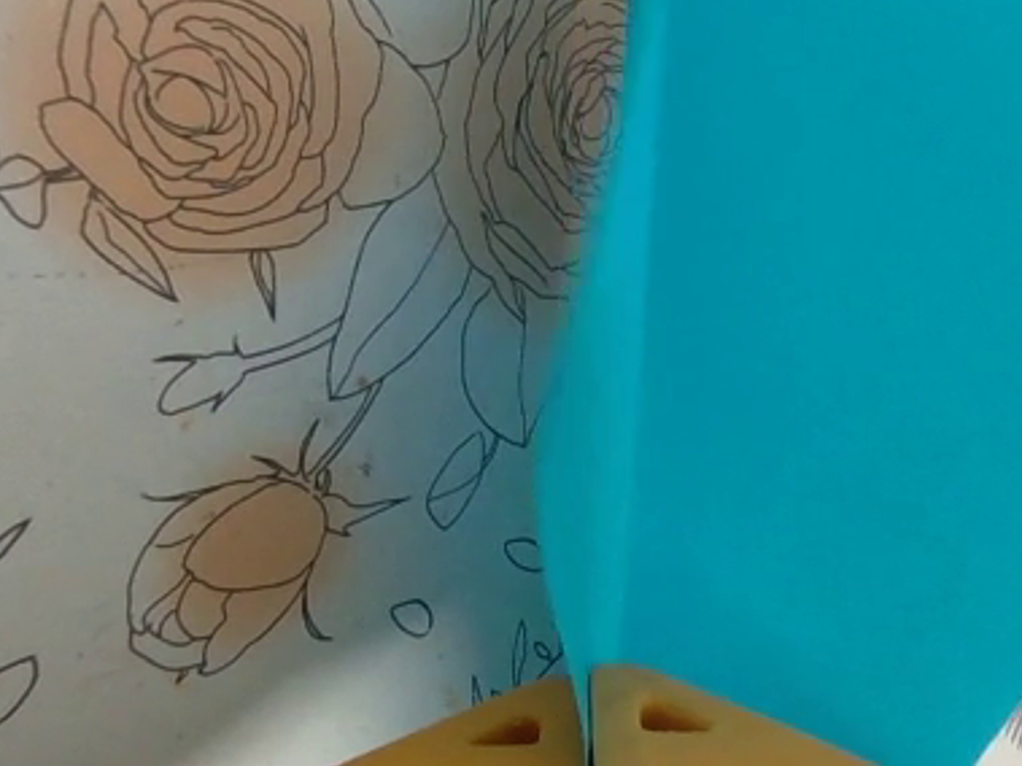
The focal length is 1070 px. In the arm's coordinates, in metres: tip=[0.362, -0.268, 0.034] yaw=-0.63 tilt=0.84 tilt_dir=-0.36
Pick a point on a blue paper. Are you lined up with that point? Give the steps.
Blue paper: pixel (1001, 152)
Spot straight below the gripper: (427, 635)
Offset right in the image ~ 0.024 m
Offset up in the image ~ 0.048 m
Image right, in the arm's axes = (cos(yaw), sin(yaw)) = (cos(-0.63), sin(-0.63)) = (0.808, -0.589)
Image up, in the arm's axes = (-sin(yaw), cos(yaw)) = (0.589, 0.808)
Move = offset right * image right + offset up * image up = 0.024 * (0.808, -0.589) + 0.048 * (0.589, 0.808) = (0.048, 0.025) m
Target = tip + move = (0.362, -0.268) + (0.048, 0.025) = (0.410, -0.243) m
Distance to move = sqrt(0.048**2 + 0.025**2) = 0.054 m
Lined up (within 0.02 m)? 0.054 >= 0.02, so no
